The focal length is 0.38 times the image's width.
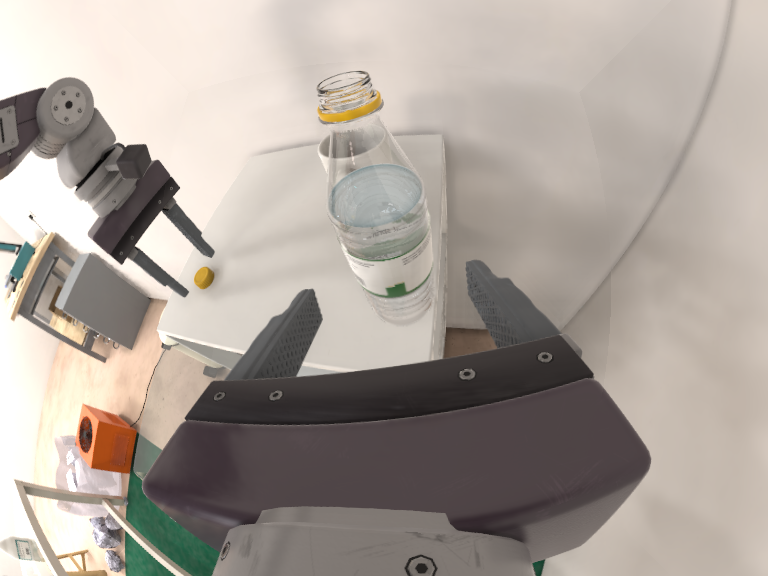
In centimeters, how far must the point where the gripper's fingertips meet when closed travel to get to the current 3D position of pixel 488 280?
6.7

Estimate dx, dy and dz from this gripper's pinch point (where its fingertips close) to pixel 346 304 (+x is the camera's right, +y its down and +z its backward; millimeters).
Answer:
(-43, 14, -111)

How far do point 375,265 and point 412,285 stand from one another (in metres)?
0.040

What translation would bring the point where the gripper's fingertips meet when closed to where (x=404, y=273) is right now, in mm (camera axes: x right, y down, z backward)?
(9, -12, -8)

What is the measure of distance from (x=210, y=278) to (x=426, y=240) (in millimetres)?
313

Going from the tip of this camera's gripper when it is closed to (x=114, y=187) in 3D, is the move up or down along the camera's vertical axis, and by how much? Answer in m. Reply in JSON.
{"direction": "up", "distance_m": 0.100}

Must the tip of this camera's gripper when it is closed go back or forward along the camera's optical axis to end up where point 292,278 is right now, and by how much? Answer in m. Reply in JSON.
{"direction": "forward", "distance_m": 0.142}

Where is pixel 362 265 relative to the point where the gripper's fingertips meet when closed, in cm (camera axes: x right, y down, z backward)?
(-1.9, -1.7, -0.2)

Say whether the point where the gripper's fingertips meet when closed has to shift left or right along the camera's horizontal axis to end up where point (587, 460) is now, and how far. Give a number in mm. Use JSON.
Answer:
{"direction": "right", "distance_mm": 30}

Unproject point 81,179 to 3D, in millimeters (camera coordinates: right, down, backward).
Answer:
(-280, -101, -148)

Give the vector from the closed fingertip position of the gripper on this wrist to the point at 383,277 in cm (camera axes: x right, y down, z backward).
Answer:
(-0.5, -1.0, -0.9)

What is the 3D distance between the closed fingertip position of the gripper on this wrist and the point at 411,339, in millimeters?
94

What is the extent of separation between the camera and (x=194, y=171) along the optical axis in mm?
586

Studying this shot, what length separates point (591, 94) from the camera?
0.303 metres

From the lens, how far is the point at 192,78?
0.362 metres

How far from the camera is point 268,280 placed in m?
0.334

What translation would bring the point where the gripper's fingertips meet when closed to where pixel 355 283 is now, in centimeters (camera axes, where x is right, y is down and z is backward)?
(-3.5, -0.7, -12.2)

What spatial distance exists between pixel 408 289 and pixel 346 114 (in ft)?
0.435

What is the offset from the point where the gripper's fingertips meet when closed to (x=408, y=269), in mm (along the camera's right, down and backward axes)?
(12, -15, -6)

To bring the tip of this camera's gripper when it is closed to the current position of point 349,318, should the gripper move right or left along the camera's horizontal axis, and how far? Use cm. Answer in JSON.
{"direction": "left", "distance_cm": 3.9}
